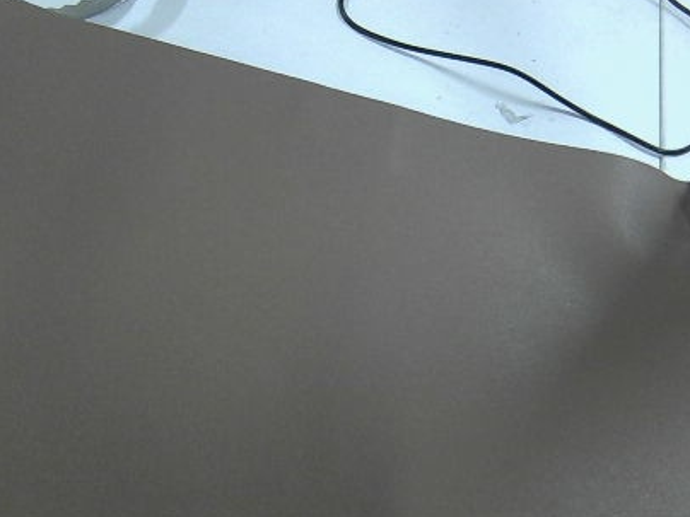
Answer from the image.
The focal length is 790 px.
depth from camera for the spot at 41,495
Roughly 22.4 cm.
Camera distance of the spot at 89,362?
Around 24.8 cm.
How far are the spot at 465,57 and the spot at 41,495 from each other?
About 37.6 cm.
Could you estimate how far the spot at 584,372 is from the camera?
The depth is 27.3 cm.
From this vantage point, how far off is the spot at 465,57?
50.4 cm from the camera.
